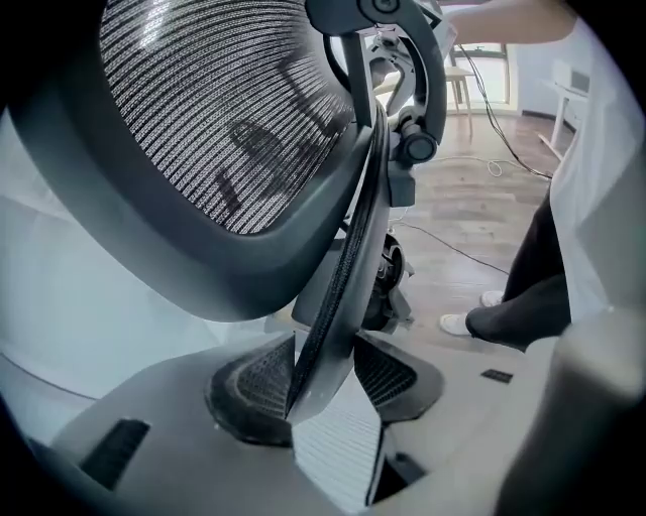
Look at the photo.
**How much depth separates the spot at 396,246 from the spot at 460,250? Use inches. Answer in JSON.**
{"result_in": 20.0}

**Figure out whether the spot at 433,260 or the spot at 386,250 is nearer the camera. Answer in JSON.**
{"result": "spot at 386,250"}

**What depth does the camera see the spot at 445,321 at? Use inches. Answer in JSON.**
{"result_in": 30.2}

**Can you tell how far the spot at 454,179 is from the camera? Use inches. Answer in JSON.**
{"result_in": 43.8}

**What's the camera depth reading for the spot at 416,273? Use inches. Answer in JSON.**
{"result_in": 39.6}

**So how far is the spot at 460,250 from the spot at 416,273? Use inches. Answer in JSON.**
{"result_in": 15.1}

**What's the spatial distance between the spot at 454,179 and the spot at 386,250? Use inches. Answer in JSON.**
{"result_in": 60.0}

